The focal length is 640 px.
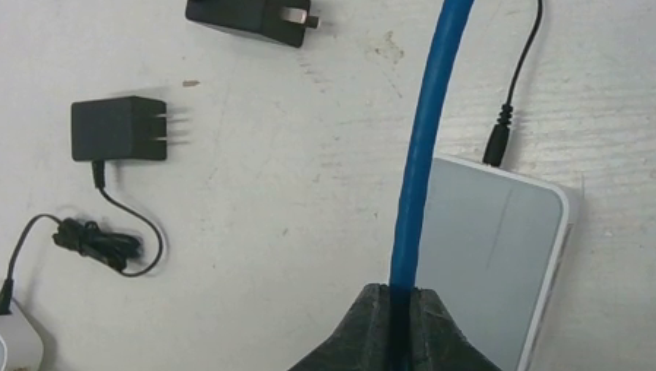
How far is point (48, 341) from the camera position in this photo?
1.436ft

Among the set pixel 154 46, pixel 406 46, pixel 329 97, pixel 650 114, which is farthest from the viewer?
pixel 154 46

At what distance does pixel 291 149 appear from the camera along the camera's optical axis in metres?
0.34

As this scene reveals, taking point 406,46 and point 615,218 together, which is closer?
point 615,218

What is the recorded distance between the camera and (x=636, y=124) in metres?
0.25

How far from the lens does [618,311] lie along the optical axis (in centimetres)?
24.9

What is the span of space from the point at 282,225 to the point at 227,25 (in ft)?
0.34

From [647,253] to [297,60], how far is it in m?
0.20

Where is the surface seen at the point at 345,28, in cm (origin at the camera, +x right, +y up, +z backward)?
(1.0, 7.8, -32.1)

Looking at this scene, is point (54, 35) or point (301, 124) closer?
point (301, 124)

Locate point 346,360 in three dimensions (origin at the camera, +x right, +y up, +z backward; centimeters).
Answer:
(0.3, -2.6, -9.5)

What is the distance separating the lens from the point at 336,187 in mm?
322

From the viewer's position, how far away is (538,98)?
26.9 centimetres

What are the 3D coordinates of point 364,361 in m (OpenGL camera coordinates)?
(0.006, -0.026, -0.093)

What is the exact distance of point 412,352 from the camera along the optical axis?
0.10 m

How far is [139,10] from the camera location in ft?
1.30

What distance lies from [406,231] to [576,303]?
150mm

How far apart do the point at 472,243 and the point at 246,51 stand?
6.65 inches

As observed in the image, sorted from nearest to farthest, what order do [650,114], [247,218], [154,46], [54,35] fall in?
[650,114], [247,218], [154,46], [54,35]

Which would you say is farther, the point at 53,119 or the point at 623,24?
the point at 53,119

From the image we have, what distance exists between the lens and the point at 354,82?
0.32m

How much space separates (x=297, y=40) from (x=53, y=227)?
21.8 centimetres

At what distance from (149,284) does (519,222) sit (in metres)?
0.23
